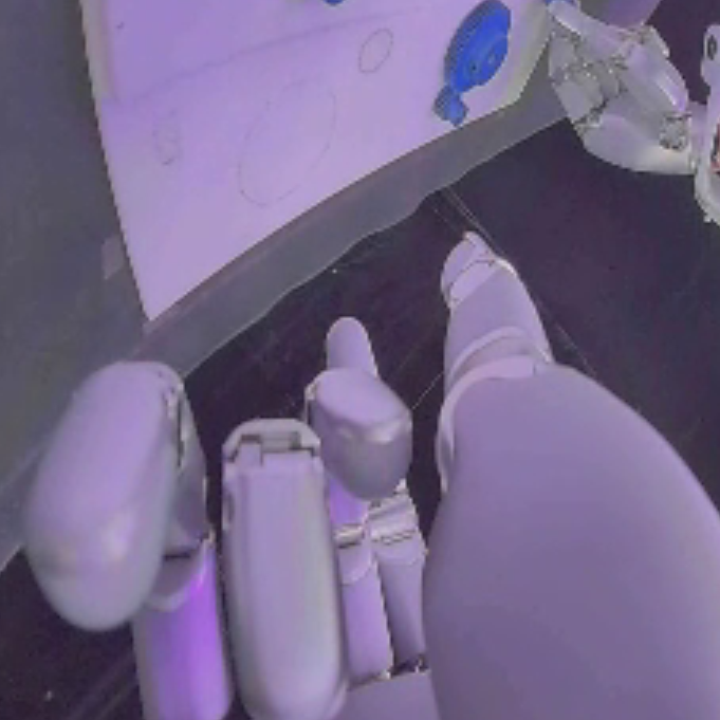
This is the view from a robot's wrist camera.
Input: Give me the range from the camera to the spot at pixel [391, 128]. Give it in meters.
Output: Its depth is about 0.28 m.
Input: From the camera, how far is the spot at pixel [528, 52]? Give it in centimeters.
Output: About 35 cm.
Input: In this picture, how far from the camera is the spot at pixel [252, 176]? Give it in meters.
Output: I'd estimate 0.22 m.
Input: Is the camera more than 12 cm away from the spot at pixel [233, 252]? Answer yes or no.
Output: yes
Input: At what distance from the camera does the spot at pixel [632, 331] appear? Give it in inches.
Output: Roughly 35 in.
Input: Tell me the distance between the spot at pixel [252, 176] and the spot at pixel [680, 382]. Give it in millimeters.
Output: That's roughly 1062 mm.
